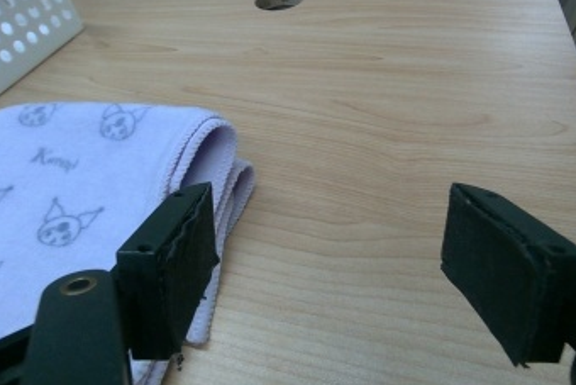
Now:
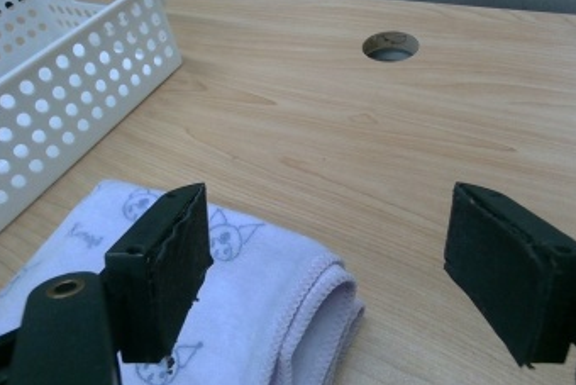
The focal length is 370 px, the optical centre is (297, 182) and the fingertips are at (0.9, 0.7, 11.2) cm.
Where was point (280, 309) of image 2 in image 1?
[169, 156]
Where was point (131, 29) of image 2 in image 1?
out of view
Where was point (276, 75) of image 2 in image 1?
[176, 29]
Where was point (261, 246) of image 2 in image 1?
[153, 121]
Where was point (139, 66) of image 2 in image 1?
[35, 24]
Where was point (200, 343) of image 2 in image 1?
[102, 208]
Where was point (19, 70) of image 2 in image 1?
out of view
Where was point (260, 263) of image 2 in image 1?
[152, 134]
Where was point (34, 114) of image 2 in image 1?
out of view
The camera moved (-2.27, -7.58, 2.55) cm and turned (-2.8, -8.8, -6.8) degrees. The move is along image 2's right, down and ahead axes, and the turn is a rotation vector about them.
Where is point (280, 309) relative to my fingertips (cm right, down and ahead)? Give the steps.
Match in image 1: (169, 156)
Lens distortion: small
Corrected for the turn = (169, 156) rotated by (2.8, 8.8, 6.8) degrees = (234, 128)
Disparity in y = 128 - 309 = -181 px
Pixels from centre = 128 - 182 = -54 px
Depth = (focal length * move down - pixels from centre * move ahead) / disparity = (370 * (-7.58) - (-54) * 2.55) / (-181) = (-2804.6 - (-137.7)) / (-181) = -2666.9 / (-181) = 14.7 cm
Right of the camera = (x - centre x) * depth / focal length = (280 - 297) * 14.7 / 370 = -0.7 cm
Down from the camera = (y - centre y) * depth / focal length = (309 - 182) * 14.7 / 370 = 5.0 cm
Offset = (right, down, depth) - fingertips = (-0.7, 5.0, 14.7) - (0.9, 0.7, 11.2) = (-1.6, 4.3, 3.5) cm
Is that point where the fingertips would close? no
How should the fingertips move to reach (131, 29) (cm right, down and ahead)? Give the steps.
Match in image 1: out of view, so can't triangulate
Depth ≈ 29.0 cm
Right of the camera ≈ -13.2 cm
Down from the camera ≈ -12.1 cm
Offset = (right, down, depth) - fingertips = (-13.2, -12.1, 29.0) - (0.9, 0.7, 11.2) = (-14.1, -12.8, 17.8) cm
Is that point where the fingertips would close? no
